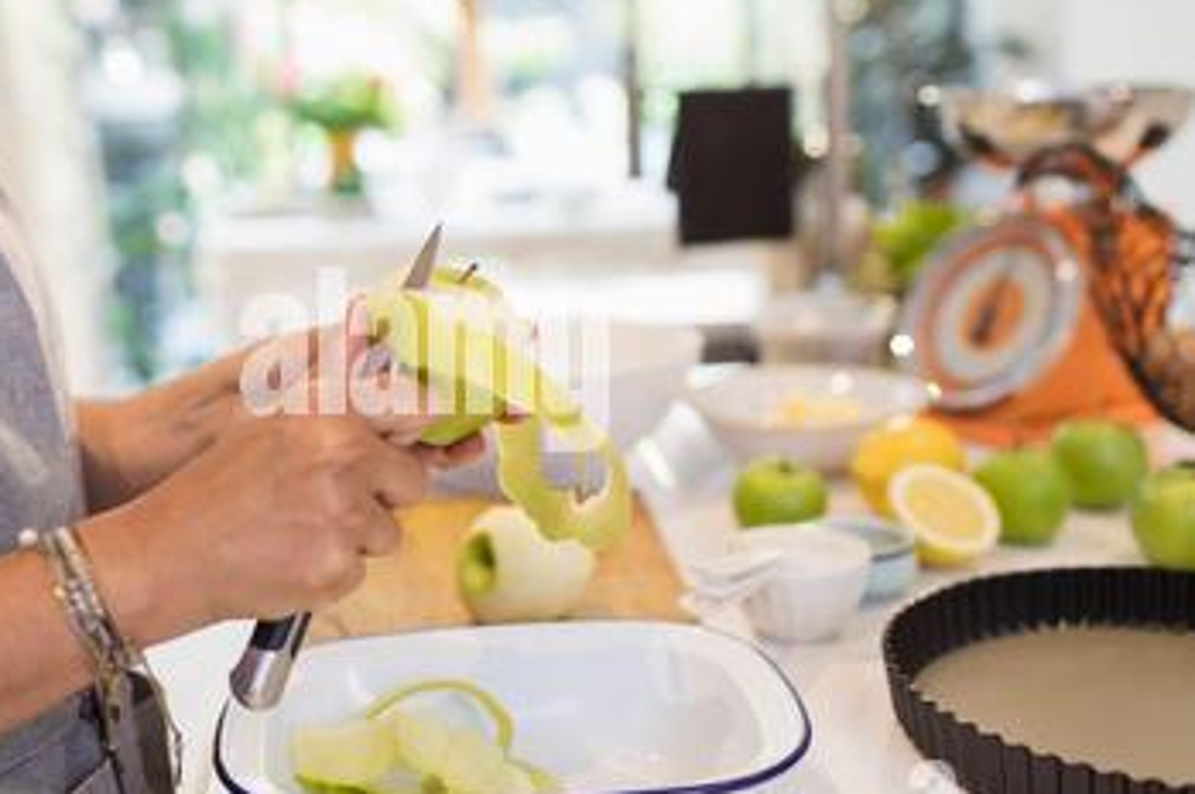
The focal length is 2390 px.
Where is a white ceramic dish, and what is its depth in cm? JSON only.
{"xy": [573, 727], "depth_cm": 121.7}
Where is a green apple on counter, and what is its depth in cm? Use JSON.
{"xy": [518, 569], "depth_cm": 137.1}
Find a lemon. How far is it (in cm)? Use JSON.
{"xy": [902, 453], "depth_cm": 153.1}
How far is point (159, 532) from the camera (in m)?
1.068
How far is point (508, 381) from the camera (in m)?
1.062
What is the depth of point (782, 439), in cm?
165.7
